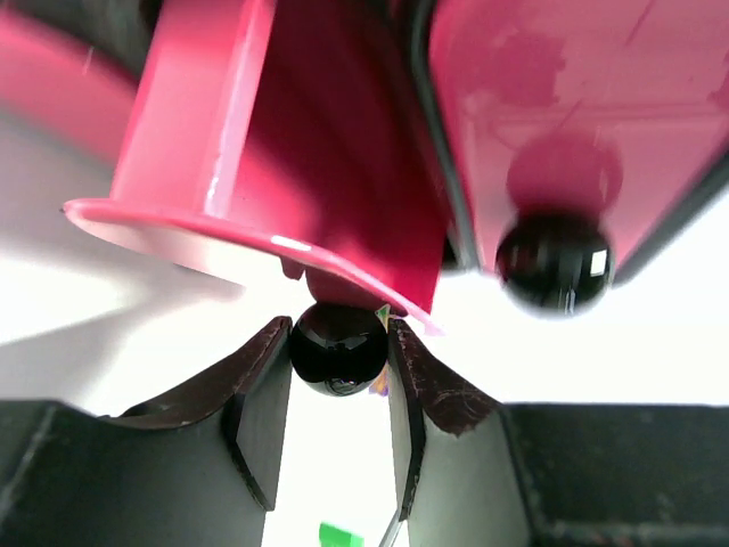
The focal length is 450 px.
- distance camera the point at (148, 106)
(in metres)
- Roughly 0.081 m.
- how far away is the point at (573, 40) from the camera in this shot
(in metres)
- I'd estimate 0.068 m.
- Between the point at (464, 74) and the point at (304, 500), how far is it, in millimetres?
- Best guess: 355 mm.
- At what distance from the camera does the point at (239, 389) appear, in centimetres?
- Its depth is about 8.6 cm.
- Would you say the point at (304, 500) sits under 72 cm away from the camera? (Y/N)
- Y
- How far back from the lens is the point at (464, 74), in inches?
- Close to 3.1 in.
